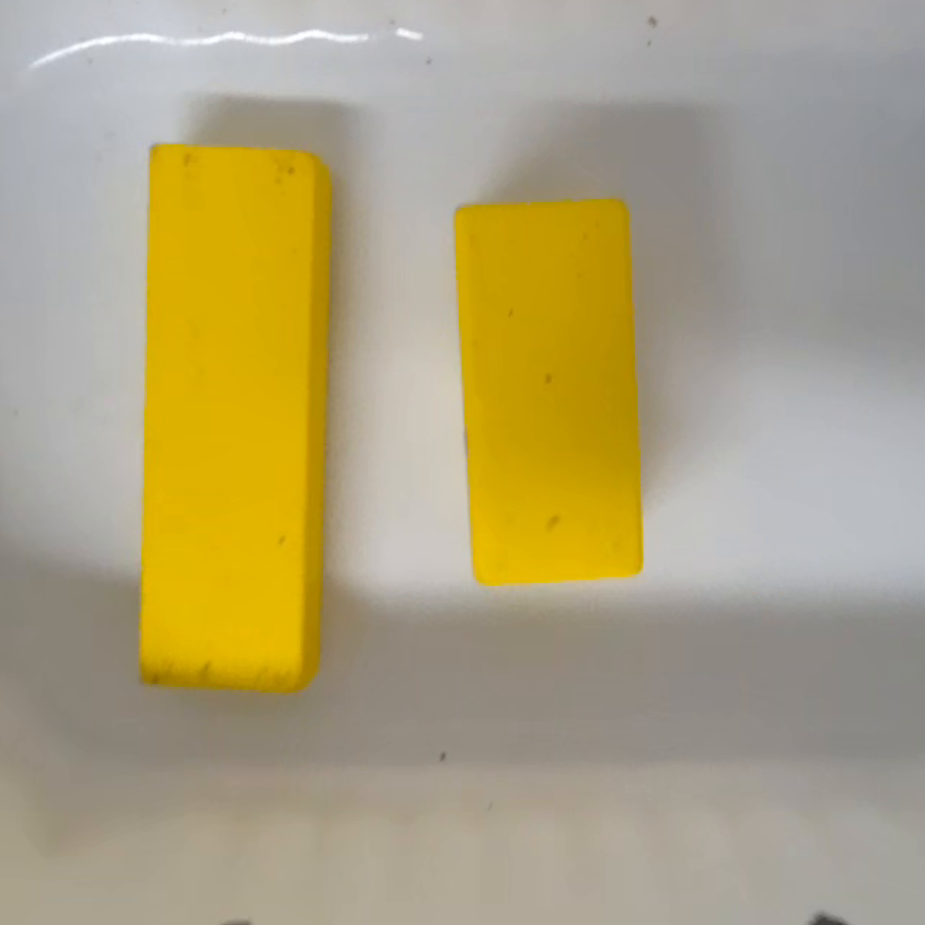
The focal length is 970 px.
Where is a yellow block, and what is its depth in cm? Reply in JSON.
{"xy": [241, 204], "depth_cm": 16.7}
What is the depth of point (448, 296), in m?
0.184
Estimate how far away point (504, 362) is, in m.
0.156
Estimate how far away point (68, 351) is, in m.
0.183
